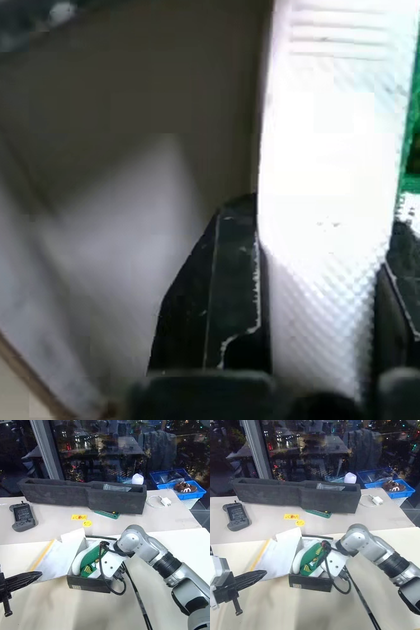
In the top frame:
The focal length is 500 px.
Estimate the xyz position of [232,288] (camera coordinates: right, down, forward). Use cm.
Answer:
(0.3, 1.0, 6.4)

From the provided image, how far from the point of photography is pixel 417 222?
0.077 m

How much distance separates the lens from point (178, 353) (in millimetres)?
61

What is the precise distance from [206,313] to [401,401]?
2.5 centimetres

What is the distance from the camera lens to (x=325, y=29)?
0.061m

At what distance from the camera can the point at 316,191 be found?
66 millimetres

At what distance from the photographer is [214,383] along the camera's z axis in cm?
6.0

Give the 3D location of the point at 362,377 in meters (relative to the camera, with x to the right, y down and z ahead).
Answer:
(0.021, 0.023, 0.068)

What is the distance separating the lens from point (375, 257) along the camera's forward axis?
66mm

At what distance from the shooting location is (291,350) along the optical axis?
0.225ft

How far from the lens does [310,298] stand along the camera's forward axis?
6.7 cm

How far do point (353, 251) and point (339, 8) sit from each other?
3.2cm

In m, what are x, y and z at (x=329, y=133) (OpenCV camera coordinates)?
(0.016, -0.010, 0.064)

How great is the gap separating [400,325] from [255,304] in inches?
0.72

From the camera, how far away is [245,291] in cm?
6.3

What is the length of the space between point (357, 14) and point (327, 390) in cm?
5.0
